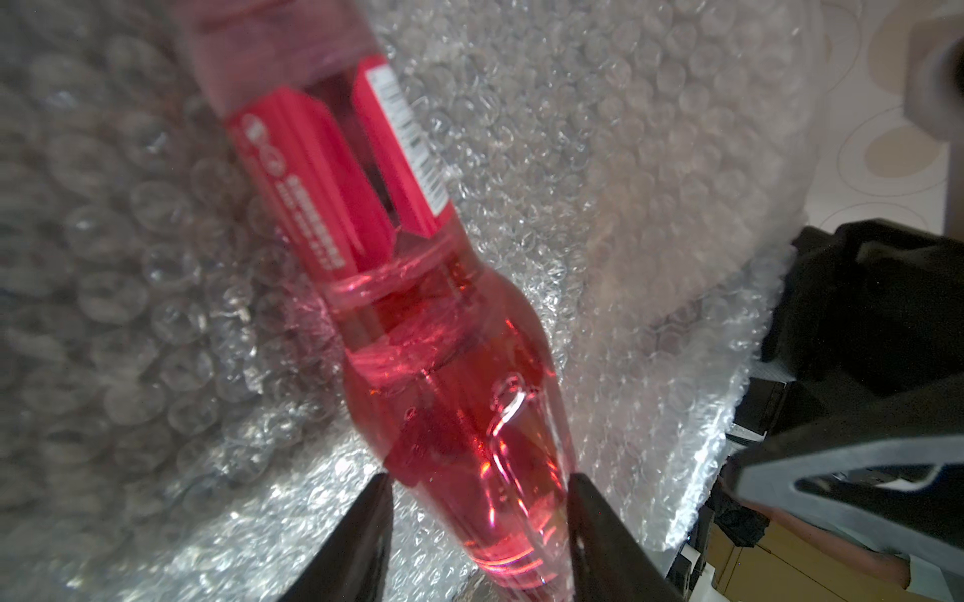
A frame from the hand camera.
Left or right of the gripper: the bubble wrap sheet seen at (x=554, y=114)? right
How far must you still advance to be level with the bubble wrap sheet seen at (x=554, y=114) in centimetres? 8.6 cm
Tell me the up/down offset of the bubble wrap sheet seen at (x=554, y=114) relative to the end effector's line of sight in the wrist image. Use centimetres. up 9.0 cm
